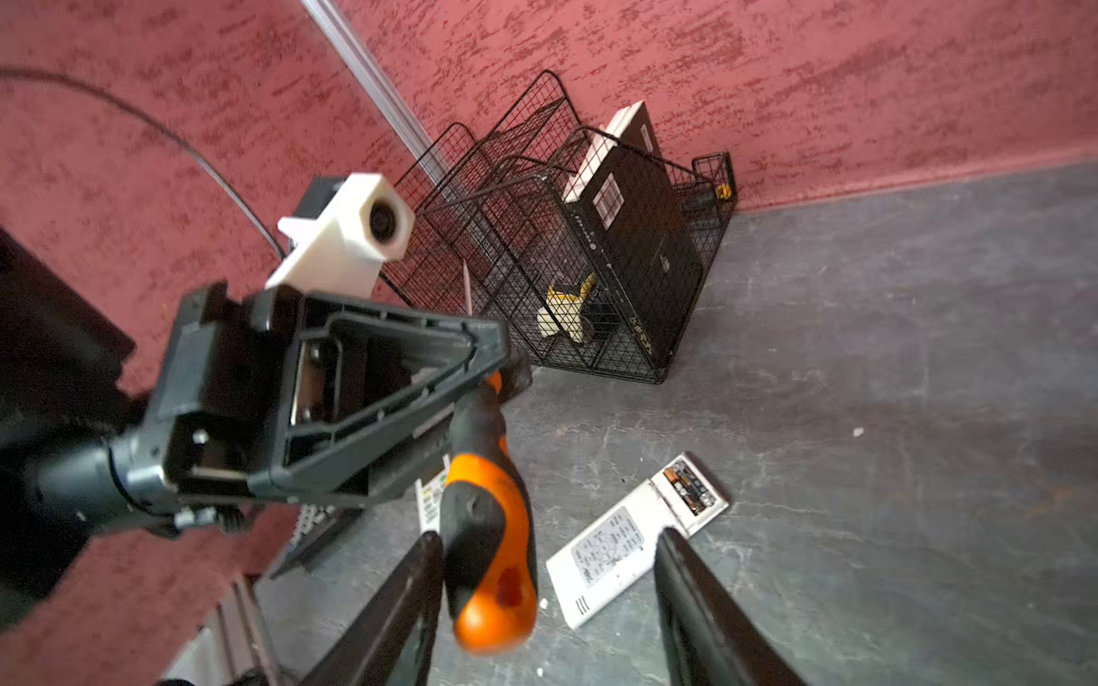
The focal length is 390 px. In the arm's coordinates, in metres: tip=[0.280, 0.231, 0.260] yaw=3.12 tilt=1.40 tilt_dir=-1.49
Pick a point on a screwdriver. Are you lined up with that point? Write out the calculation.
Screwdriver: at (486, 535)
Where the gripper would land if lowered vertically: (537, 554)
Error right in the picture ≈ -0.009 m
Error up in the picture ≈ 0.003 m
Picture right, in the arm's axes = (cos(yaw), sin(yaw)) = (cos(3.12), sin(3.12)) = (-1.000, 0.022)
Picture up, in the arm's axes = (-sin(yaw), cos(yaw)) = (-0.022, -1.000)
Move = error right × picture right + error up × picture up = -0.009 × (-1.000, 0.022) + 0.003 × (-0.022, -1.000) = (0.009, -0.003) m
Target = tip + move = (0.280, 0.231) + (0.009, -0.003) = (0.289, 0.228) m
Distance to move = √(0.009² + (-0.003)²) = 0.009 m
Lined up (within 0.02 m)? 0.009 < 0.02, so yes
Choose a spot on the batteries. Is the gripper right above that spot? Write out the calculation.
Batteries: at (692, 483)
Where the gripper would land if lowered vertically: (537, 554)
Error right in the picture ≈ 0.009 m
Error up in the picture ≈ 0.136 m
Picture right, in the arm's axes = (cos(yaw), sin(yaw)) = (cos(3.12), sin(3.12)) = (-1.000, 0.022)
Picture up, in the arm's axes = (-sin(yaw), cos(yaw)) = (-0.022, -1.000)
Move = error right × picture right + error up × picture up = 0.009 × (-1.000, 0.022) + 0.136 × (-0.022, -1.000) = (-0.012, -0.136) m
Target = tip + move = (0.280, 0.231) + (-0.012, -0.136) = (0.268, 0.095) m
Distance to move = √((-0.012)² + (-0.136)²) = 0.137 m
Lined up (within 0.02 m)? 0.137 ≥ 0.02, so no
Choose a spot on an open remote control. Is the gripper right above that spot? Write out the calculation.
Open remote control: at (618, 541)
Where the gripper would land if lowered vertically: (537, 554)
Error right in the picture ≈ -0.062 m, ignoring height (the point only appears right of the landing spot because of the viewpoint)
Error up in the picture ≈ 0.109 m
Picture right, in the arm's axes = (cos(yaw), sin(yaw)) = (cos(3.12), sin(3.12)) = (-1.000, 0.022)
Picture up, in the arm's axes = (-sin(yaw), cos(yaw)) = (-0.022, -1.000)
Move = error right × picture right + error up × picture up = -0.062 × (-1.000, 0.022) + 0.109 × (-0.022, -1.000) = (0.060, -0.110) m
Target = tip + move = (0.280, 0.231) + (0.060, -0.110) = (0.340, 0.121) m
Distance to move = √(0.060² + (-0.110)²) = 0.125 m
Lined up (within 0.02 m)? 0.125 ≥ 0.02, so no
